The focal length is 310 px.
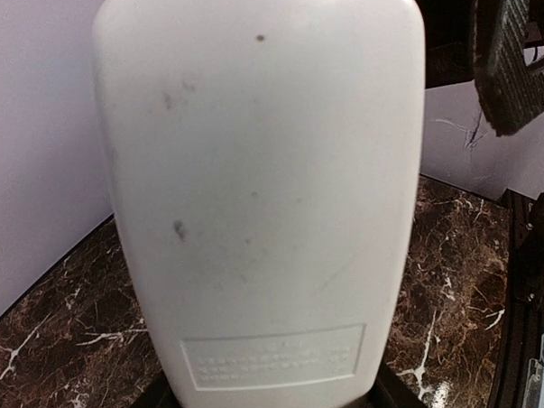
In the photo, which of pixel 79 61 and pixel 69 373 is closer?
pixel 69 373

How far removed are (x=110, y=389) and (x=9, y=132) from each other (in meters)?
0.411

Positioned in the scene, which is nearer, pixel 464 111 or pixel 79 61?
pixel 79 61

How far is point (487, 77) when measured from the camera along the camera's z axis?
4.2 cm

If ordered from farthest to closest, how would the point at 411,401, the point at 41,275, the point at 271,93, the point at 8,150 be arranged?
the point at 41,275 > the point at 8,150 > the point at 411,401 > the point at 271,93

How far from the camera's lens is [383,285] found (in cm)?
5.7

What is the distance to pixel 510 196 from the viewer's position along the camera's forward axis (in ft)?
1.837

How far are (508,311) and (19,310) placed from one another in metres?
0.814

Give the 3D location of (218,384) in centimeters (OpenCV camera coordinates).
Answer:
(-1.2, 4.2, 6.3)

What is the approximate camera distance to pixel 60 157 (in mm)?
454

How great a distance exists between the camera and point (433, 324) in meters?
0.374

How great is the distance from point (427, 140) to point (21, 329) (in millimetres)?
888

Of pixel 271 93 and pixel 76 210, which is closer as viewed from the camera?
pixel 271 93

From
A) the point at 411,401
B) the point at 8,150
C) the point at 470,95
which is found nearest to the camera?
the point at 411,401

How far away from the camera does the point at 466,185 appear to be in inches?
25.10

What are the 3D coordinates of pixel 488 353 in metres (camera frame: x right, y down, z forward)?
(0.304, 0.209, 0.326)

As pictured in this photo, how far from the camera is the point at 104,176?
1.800 ft

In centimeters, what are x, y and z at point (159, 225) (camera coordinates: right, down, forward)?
(-1.9, 0.4, 4.9)

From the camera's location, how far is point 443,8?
9.8cm

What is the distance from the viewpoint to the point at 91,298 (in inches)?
16.72

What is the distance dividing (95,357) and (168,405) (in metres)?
0.392

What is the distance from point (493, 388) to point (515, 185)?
0.487 metres

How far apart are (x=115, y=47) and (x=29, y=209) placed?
0.555 meters
